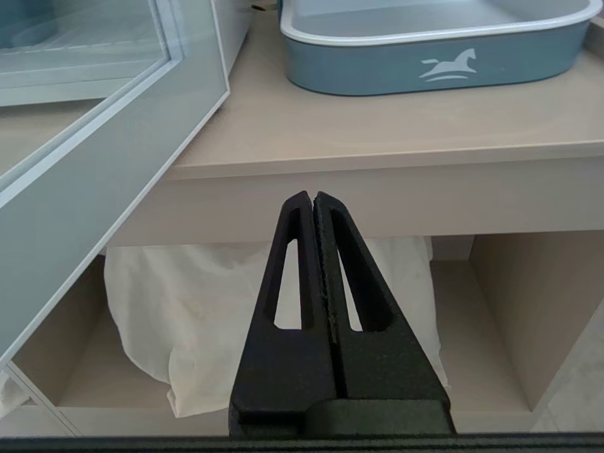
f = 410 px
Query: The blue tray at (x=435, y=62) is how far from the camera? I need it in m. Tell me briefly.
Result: Roughly 0.418 m from the viewpoint.
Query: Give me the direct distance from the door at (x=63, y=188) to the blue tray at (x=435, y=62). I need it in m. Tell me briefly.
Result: approx 0.360 m
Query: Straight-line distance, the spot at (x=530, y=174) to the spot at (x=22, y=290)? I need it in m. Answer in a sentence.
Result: That's roughly 0.391 m.
